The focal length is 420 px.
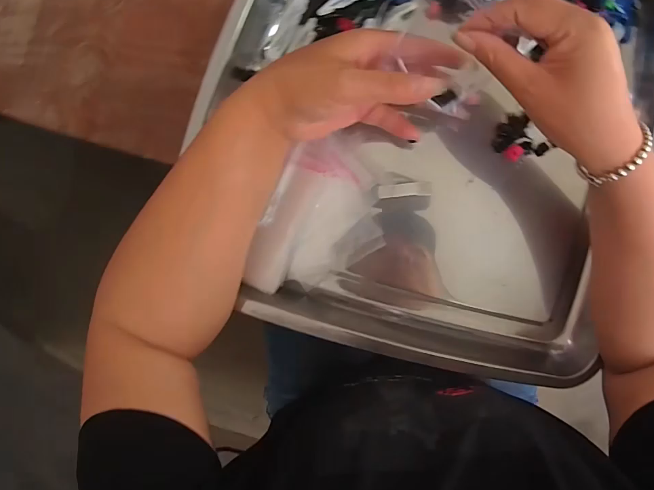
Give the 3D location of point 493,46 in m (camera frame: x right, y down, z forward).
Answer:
(0.087, -0.108, 0.195)

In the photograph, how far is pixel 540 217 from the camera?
1.207 ft

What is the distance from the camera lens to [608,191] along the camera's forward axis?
213 millimetres

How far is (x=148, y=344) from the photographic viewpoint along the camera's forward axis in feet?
0.879

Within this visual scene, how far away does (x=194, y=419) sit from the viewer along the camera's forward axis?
0.241 meters

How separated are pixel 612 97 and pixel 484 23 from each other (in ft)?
0.271

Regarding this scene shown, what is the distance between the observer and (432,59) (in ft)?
0.861

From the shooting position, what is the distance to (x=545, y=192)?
0.356 meters

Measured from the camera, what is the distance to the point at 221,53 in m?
0.298

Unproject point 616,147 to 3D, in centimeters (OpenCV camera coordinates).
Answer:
(15.3, -5.0, 18.0)

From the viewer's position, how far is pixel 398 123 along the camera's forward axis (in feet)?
0.982

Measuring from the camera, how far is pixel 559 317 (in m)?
0.340

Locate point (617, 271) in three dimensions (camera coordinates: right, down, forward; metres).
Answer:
(0.190, 0.024, 0.230)
